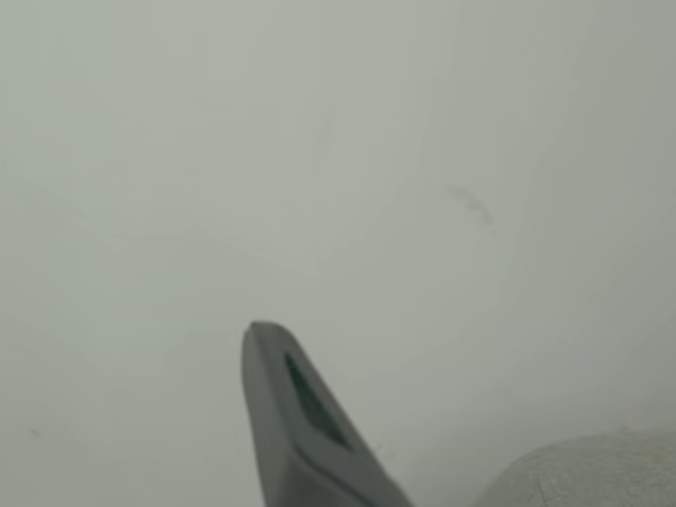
**Question:** I want to know how far the point at 434,73 is from the camera. Answer in centimeters. Leave out the unit.
**Answer:** 55.8

**Question:** From the camera, how far is the point at 575,442? Answer in centimeters. Leave out the unit.
**Answer:** 50.6

**Question:** At what distance from the camera does the point at 675,176 appear? Answer in centimeters. Leave out the unit.
**Answer:** 59.0

**Question:** Camera distance of the point at 634,127? Answer in centimeters. Leave out the unit.
**Answer:** 57.7

**Question:** Estimate the distance between the camera and the point at 286,233. Answer in centimeters. Leave out the unit.
**Answer:** 59.4

